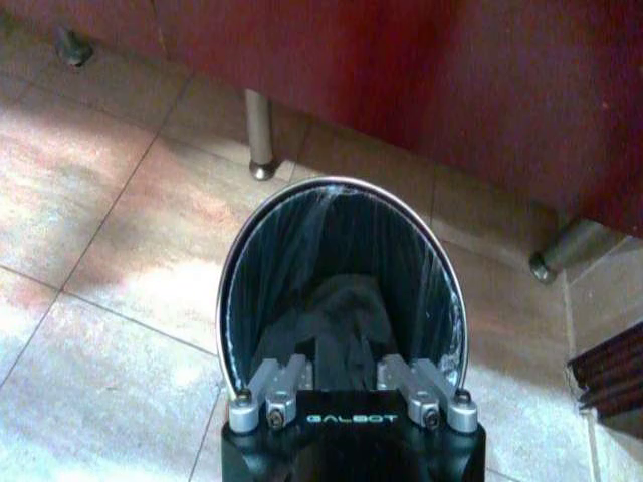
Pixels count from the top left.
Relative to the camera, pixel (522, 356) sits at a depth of 590 mm.
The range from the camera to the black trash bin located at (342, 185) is 345 mm.
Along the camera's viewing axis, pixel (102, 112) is 716 mm out.
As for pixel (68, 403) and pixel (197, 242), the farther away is pixel (197, 242).
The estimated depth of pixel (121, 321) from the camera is 542 mm.
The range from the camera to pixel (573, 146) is 421 mm.
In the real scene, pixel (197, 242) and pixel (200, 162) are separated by 151 mm, point to point.
